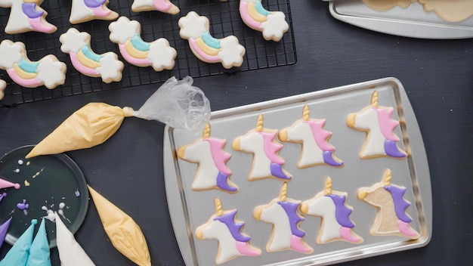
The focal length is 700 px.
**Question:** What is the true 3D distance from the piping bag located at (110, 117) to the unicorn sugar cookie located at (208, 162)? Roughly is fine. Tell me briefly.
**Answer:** Looks like 17 cm.

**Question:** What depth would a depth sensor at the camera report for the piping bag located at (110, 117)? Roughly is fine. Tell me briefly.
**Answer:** Depth: 109 cm.

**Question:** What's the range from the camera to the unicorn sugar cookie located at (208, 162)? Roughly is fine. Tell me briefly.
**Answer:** About 109 cm from the camera.

